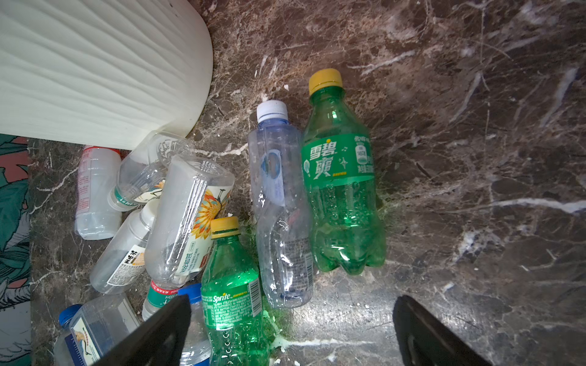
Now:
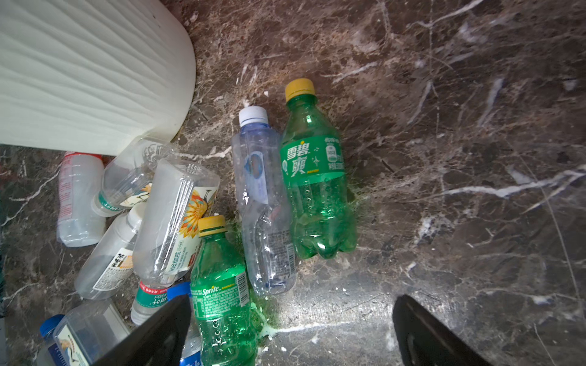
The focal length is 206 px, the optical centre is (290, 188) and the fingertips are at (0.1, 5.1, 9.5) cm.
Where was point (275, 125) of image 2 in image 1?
[295, 122]
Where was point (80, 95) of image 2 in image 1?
[93, 87]
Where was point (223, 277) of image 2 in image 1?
[235, 284]
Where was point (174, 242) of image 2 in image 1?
[185, 242]
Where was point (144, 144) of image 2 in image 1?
[159, 139]
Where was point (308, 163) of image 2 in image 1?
[334, 165]
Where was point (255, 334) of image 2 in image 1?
[267, 344]
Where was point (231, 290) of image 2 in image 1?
[243, 298]
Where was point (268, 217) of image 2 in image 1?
[285, 221]
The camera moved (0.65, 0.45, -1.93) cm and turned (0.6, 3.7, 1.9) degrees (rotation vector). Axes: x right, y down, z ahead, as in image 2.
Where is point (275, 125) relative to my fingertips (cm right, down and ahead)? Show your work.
Same point in image 1: (295, 122)
Lens distortion: small
Corrected for the turn = (295, 122) rotated by (-0.6, -3.7, -1.9) degrees = (280, 124)
Parallax in x = 280 - 275 = 5 px, too small to triangulate
Depth by eye ≈ 25.9 cm
Right of the camera ≈ -1.8 cm
Down from the camera ≈ -7.3 cm
Offset = (right, down, depth) - fingertips = (-1.8, -7.3, 25.9) - (0.1, 5.1, 9.5) = (-1.9, -12.4, 16.4) cm
Between the fingers? no
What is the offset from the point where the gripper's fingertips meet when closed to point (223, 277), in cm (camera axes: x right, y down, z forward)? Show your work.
Same point in image 1: (235, 284)
Lens distortion: small
Corrected for the turn = (235, 284) rotated by (-0.6, -3.7, -1.9) degrees = (224, 291)
Parallax in y = 291 - 277 = 14 px
Pixels from centre = 291 - 188 = 103 px
Depth = (focal length * move down - pixels from centre * move ahead) / parallax = (206 * 0.45 - 103 * (-1.93)) / 14 = (92.7 - (-198.79)) / 14 = 291.49 / 14 = 20.8 cm
Right of the camera ≈ -6.7 cm
Down from the camera ≈ 8.5 cm
Offset = (right, down, depth) - fingertips = (-6.7, 8.5, 20.8) - (0.1, 5.1, 9.5) = (-6.8, 3.4, 11.3) cm
Between the fingers? no
